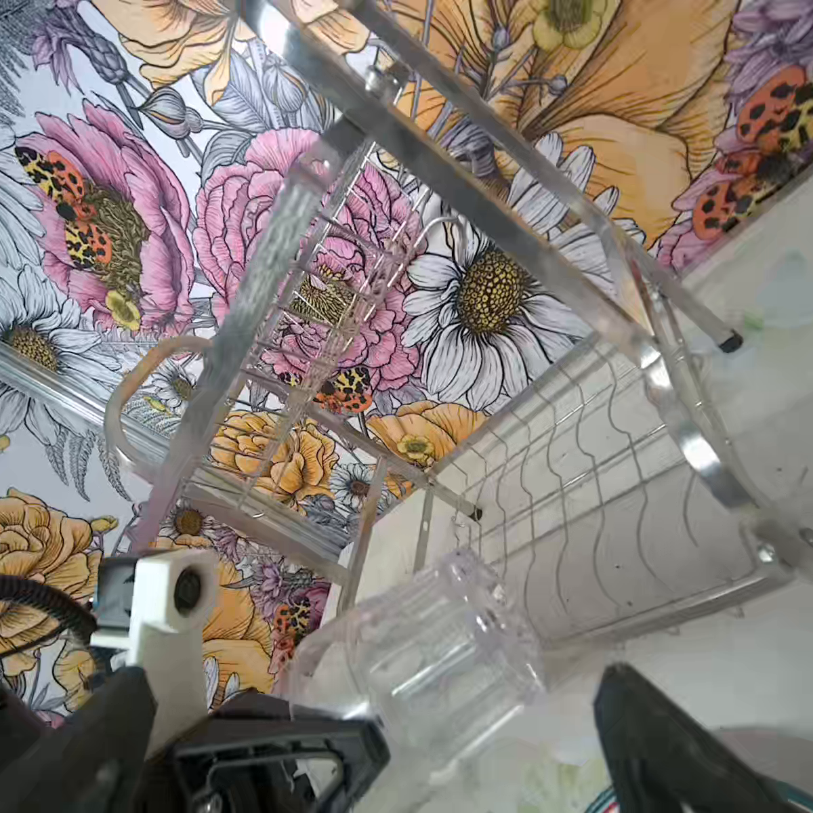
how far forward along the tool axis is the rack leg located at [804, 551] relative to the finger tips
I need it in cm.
8.6 centimeters

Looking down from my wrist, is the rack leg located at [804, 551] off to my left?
No

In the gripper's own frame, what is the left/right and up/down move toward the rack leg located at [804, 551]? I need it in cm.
18.3 centimeters right / 4.1 centimeters down

